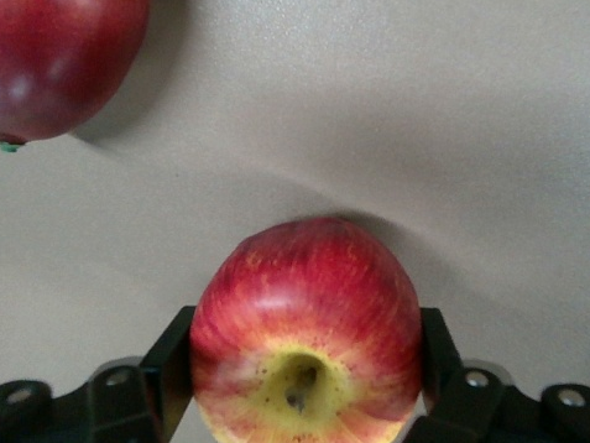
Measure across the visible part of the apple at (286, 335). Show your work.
Real size ≈ 6.3 cm
Endpoints: (191, 335), (421, 335)
Apparent size = 421 - 191 = 230 px
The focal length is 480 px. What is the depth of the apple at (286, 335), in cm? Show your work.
Depth = focal length * real size / apparent size = 480 * 6.3 / 230 = 13.1 cm
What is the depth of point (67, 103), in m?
0.14
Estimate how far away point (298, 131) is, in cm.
17.4
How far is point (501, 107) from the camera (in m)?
0.17
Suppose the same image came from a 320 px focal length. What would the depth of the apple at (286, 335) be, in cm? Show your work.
Depth = focal length * real size / apparent size = 320 * 6.3 / 230 = 8.8 cm
